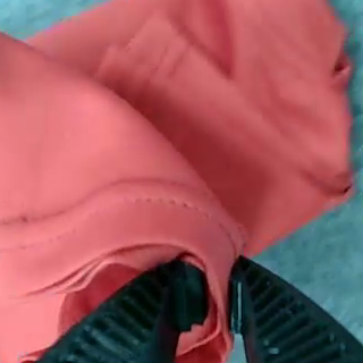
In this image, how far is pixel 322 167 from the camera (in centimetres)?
20.1

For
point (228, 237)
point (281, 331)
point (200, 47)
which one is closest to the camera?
point (281, 331)

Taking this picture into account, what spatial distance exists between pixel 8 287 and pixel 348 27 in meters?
0.156

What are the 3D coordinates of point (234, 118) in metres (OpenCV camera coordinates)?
(0.020, -0.024, 0.194)

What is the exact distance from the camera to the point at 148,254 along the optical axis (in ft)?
0.442

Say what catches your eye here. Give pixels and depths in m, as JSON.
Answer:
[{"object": "red shirt", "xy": [108, 130], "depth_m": 0.150}]

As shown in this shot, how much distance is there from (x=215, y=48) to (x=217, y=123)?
28mm

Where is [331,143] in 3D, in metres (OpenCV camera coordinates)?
(0.060, -0.015, 0.201)

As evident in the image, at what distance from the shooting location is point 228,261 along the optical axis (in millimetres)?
131

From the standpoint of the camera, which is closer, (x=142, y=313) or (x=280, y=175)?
(x=142, y=313)

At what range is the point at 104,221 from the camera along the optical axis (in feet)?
0.466

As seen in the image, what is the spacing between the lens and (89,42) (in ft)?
0.639

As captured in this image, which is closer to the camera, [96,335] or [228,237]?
[96,335]

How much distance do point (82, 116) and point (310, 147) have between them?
0.301 feet

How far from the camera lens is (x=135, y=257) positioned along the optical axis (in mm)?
136

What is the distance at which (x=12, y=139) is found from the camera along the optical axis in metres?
0.153

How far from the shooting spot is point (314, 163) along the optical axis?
0.655ft

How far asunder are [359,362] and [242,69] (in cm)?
12.8
